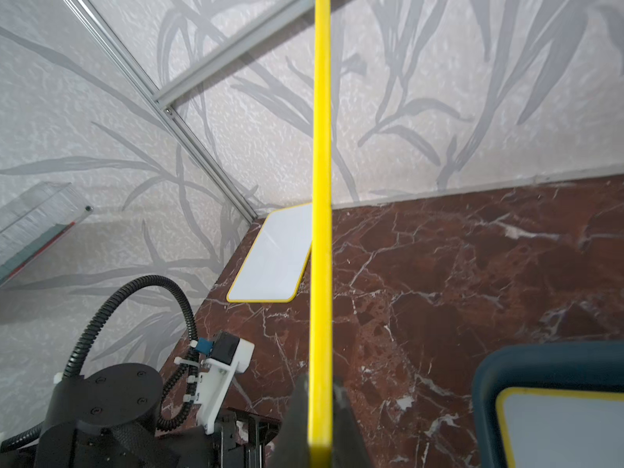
Could you figure out which of the spot at pixel (x=358, y=297) and the spot at pixel (x=215, y=100) is farther away?
A: the spot at pixel (x=215, y=100) B: the spot at pixel (x=358, y=297)
Answer: A
In the actual world, the spot at pixel (x=100, y=119) is how far from the spot at pixel (x=66, y=155)?
A: 104 millimetres B: 65 millimetres C: 40 millimetres
Answer: A
Let me know the depth of the spot at pixel (x=100, y=119).
A: 599 millimetres B: 337 millimetres C: 1067 millimetres D: 1900 millimetres
Answer: A
how far away is the spot at pixel (x=66, y=155) from the camera in this shot
A: 948 millimetres B: 1624 millimetres C: 323 millimetres D: 554 millimetres
Answer: D
For the log: distance between the spot at pixel (x=463, y=27) and the spot at pixel (x=215, y=100)?
A: 260 millimetres B: 367 millimetres C: 517 millimetres D: 185 millimetres
Answer: C
Which is more close to camera, the spot at pixel (x=68, y=431) or the spot at pixel (x=560, y=192)?
A: the spot at pixel (x=68, y=431) B: the spot at pixel (x=560, y=192)
Answer: A
